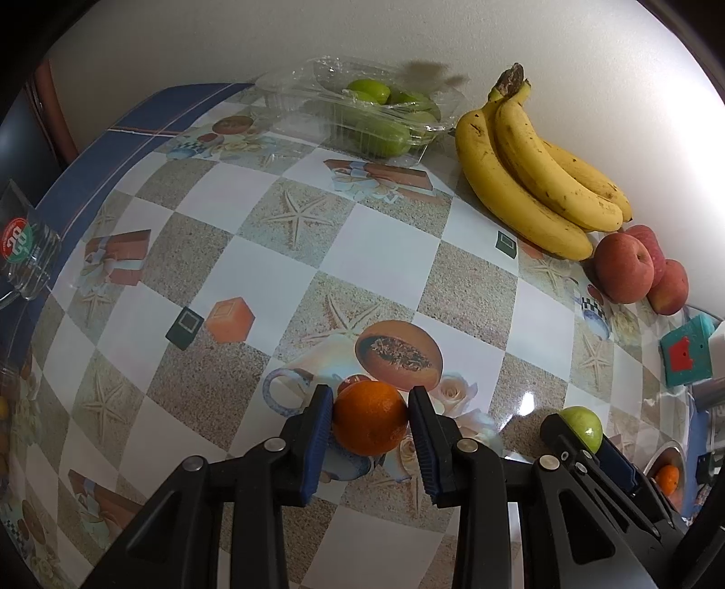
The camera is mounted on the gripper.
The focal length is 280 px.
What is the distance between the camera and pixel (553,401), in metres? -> 0.161 metres
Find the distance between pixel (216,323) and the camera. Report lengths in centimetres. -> 15.1 centimetres
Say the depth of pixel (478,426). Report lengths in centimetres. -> 15.1 centimetres
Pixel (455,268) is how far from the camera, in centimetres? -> 18.5 centimetres
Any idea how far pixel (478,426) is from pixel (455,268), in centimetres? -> 10.6 centimetres
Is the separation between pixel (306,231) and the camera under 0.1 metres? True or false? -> False
